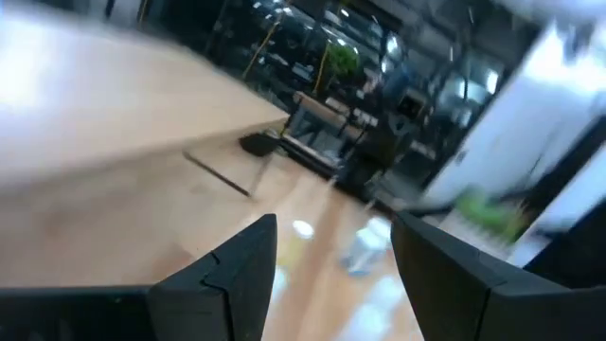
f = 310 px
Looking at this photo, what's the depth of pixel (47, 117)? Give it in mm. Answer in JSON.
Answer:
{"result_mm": 142}
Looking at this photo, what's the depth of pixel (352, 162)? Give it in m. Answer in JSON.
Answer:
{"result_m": 0.780}
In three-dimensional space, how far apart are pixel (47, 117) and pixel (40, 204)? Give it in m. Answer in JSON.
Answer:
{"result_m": 0.193}
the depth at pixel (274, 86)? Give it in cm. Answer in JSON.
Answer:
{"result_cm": 441.0}
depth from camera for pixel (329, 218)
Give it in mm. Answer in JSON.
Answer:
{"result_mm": 588}
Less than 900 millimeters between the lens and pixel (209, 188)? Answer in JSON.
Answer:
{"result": true}
